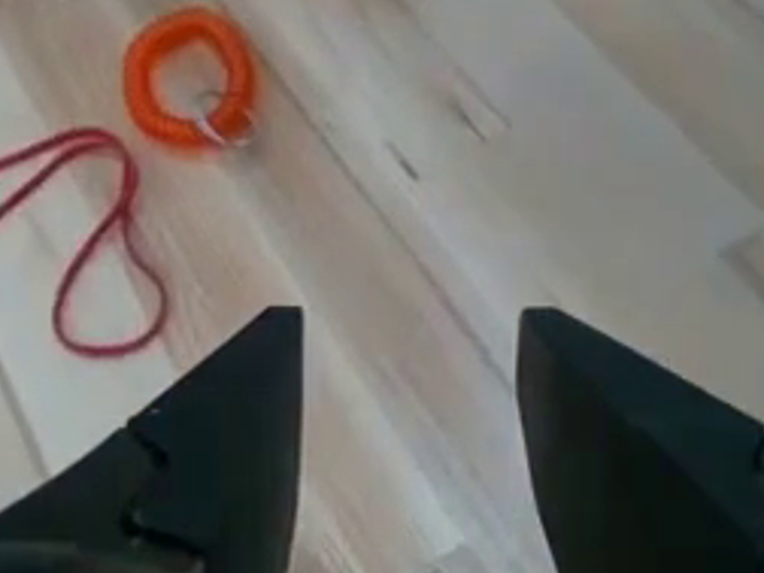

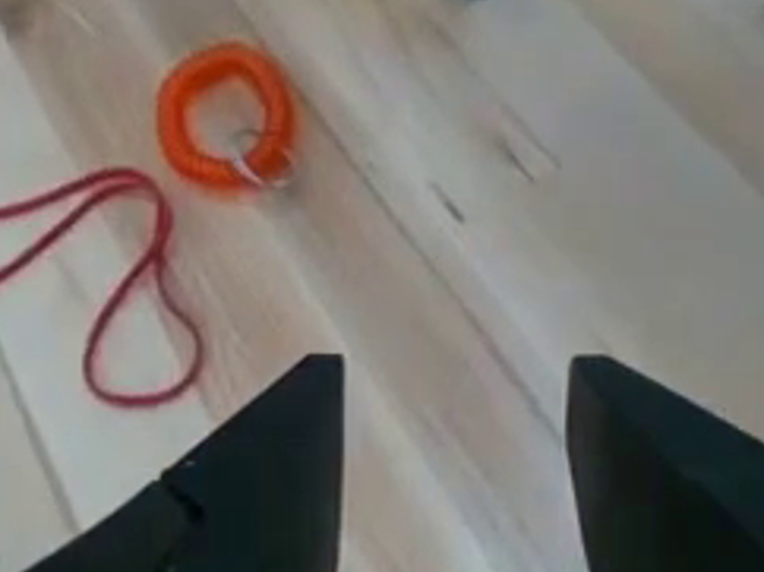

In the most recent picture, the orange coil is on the left.
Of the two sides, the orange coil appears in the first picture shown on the left.
